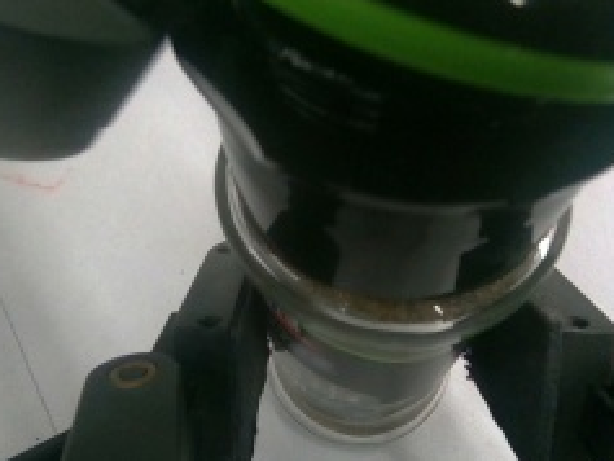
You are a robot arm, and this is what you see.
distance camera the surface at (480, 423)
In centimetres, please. 12.7 centimetres
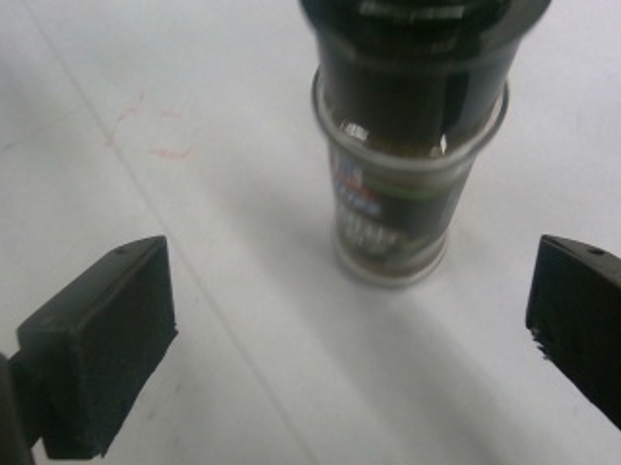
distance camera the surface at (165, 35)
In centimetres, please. 22.8 centimetres
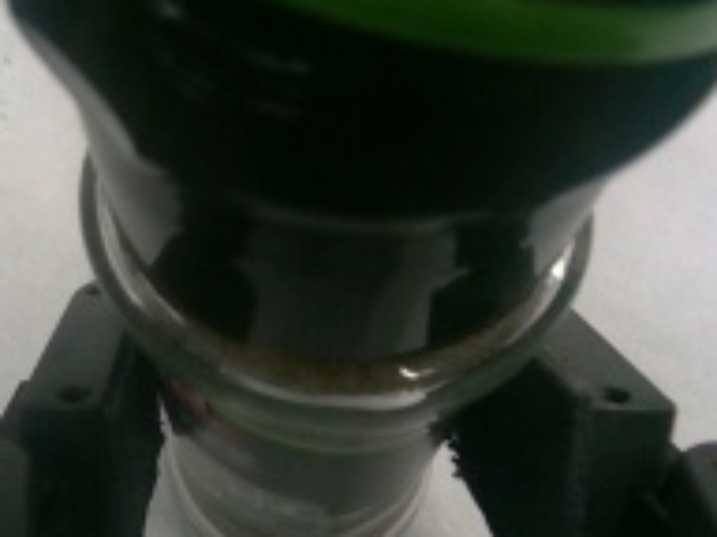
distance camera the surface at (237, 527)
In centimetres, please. 9.6 centimetres
